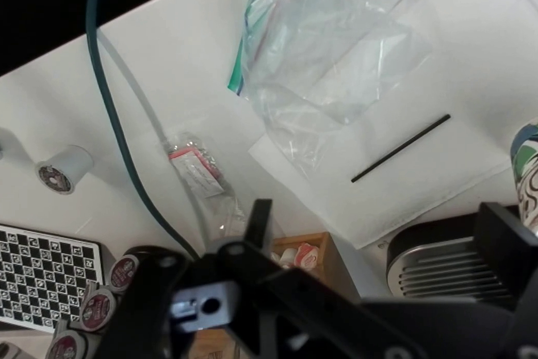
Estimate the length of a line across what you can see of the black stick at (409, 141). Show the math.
Real span ≈ 11.9 cm
Endpoints: (351, 181), (449, 115)
Span in pixels = √((449 - 351)² + (181 - 115)²) = 118 px
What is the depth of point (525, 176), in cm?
28.2
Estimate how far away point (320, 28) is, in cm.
24.9
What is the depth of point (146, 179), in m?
0.487
